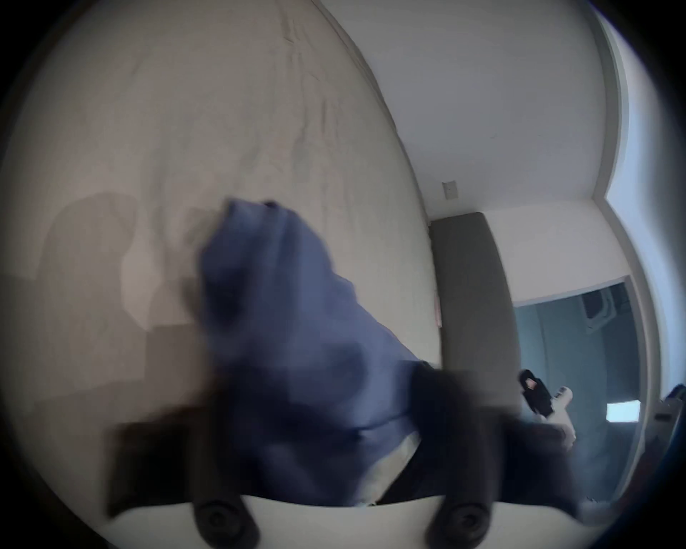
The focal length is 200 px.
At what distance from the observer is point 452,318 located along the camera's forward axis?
112.6 cm

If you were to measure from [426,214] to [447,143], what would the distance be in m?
0.594

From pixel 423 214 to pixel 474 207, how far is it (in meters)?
0.627

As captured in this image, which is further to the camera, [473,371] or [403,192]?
[473,371]

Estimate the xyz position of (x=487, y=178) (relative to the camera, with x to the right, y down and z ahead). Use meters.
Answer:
(1.075, -0.723, 1.146)

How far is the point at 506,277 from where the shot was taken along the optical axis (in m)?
1.097

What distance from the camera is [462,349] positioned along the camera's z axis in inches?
39.49

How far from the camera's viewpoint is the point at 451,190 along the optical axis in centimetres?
133.4

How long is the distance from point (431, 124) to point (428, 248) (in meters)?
0.788

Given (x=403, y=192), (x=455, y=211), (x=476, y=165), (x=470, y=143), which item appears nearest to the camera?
(x=403, y=192)

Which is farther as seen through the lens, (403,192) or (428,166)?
(428,166)

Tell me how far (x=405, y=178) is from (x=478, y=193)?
1018 mm

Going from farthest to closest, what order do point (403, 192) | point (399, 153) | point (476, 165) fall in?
point (476, 165) → point (399, 153) → point (403, 192)

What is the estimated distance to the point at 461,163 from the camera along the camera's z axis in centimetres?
112.4

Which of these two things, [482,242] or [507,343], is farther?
[482,242]

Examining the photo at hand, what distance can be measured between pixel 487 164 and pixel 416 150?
1.796ft

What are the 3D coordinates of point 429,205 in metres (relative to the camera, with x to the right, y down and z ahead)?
(0.700, -0.570, 1.496)

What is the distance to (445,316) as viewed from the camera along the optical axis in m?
1.160

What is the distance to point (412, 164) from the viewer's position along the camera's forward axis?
1.228 meters

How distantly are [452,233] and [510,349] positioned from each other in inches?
37.21

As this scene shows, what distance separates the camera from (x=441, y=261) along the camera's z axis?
4.444 ft

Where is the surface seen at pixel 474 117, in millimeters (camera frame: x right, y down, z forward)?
(799, -963, 813)

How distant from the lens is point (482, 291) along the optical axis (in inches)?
43.15
